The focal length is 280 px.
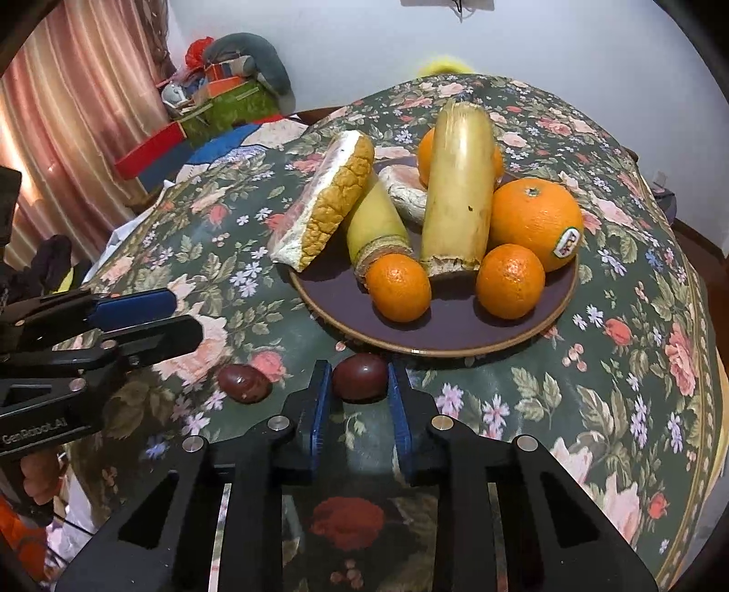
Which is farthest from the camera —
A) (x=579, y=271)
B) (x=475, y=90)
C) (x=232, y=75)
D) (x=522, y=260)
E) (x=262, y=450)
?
(x=232, y=75)

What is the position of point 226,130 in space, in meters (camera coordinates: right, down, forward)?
(-0.671, -0.894, 1.154)

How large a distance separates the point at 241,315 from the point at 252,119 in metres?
1.544

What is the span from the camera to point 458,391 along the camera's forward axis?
116 mm

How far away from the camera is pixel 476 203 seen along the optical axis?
127mm

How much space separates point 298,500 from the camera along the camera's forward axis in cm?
9.4

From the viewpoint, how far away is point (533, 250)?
0.123 meters

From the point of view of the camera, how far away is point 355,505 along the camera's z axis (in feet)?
0.301

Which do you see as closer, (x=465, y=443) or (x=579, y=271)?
(x=465, y=443)

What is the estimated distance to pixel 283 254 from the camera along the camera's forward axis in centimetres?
15.3

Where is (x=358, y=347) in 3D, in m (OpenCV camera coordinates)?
(0.001, 0.023, 0.144)

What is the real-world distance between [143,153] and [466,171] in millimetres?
1092

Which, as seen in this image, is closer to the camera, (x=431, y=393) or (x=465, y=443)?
(x=465, y=443)

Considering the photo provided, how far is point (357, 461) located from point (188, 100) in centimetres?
186.7

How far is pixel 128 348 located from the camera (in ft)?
0.288

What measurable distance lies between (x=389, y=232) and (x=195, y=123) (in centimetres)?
164.1

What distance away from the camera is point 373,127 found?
32.9 cm

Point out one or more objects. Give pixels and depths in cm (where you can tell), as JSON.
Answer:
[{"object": "small dark-red glossy oval fruit", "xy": [360, 377], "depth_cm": 11.4}, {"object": "purple round plate", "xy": [438, 328], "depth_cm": 13.5}, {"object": "floral tablecloth", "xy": [615, 387]}, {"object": "twin fruit", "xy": [244, 383], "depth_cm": 12.3}]
